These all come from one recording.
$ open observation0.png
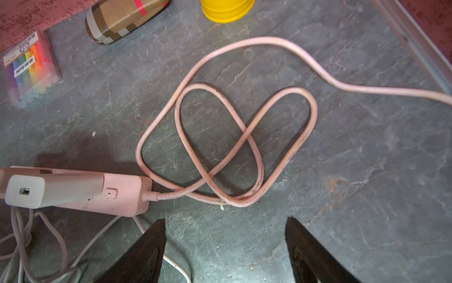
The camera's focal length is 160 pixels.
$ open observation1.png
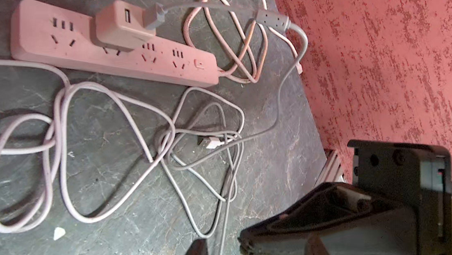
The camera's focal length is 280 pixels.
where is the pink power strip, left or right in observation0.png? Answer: Left
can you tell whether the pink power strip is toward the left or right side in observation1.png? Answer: Left
